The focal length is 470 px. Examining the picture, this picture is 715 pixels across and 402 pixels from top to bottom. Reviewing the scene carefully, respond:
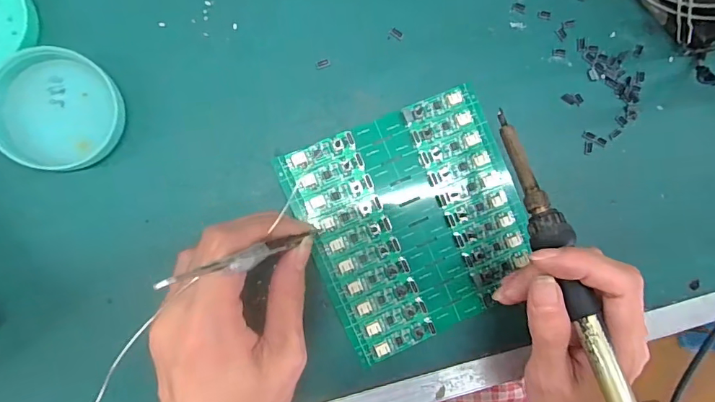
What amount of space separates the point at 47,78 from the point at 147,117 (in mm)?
53

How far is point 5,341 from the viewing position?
0.907 feet

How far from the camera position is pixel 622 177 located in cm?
30.1

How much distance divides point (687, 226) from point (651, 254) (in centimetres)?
3.5

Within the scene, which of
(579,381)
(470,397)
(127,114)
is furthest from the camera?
(470,397)

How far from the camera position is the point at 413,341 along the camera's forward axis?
287 millimetres

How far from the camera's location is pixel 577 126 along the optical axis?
30.2 centimetres

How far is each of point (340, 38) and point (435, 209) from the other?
12.1 centimetres

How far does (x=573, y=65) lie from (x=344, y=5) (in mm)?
156

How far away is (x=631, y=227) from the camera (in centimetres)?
30.5

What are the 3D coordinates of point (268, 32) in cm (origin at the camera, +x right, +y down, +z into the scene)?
(-5.2, -10.2, 29.5)

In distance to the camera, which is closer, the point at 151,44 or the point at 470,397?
the point at 151,44

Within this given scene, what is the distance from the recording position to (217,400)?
20.8 centimetres

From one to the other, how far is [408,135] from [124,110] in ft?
0.546

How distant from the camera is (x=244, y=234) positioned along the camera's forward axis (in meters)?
0.216

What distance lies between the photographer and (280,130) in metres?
0.292

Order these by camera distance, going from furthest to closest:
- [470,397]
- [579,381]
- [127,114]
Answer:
[470,397] → [127,114] → [579,381]

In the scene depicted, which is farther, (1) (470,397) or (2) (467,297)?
(1) (470,397)

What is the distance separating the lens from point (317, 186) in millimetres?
289

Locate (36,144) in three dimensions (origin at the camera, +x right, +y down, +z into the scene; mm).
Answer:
(-174, -30, 281)

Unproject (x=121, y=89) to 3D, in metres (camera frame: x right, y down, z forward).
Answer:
(-0.133, -0.063, 0.288)

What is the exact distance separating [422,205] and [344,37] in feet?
0.377

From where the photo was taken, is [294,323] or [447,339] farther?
[447,339]
